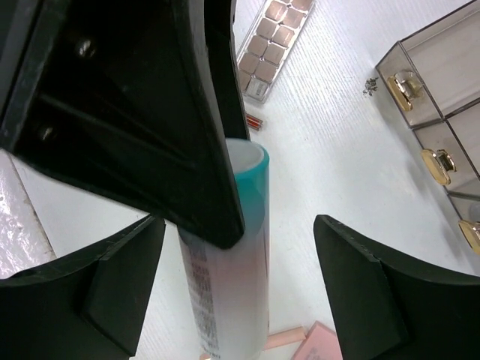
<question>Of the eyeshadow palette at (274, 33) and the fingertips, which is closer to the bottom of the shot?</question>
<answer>The fingertips.</answer>
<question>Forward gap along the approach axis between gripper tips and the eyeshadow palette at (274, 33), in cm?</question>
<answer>Approximately 25.1cm.</answer>
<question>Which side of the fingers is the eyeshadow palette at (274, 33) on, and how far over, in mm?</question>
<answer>Right: 39mm.</answer>
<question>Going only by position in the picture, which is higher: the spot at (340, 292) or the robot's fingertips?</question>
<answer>The robot's fingertips.</answer>
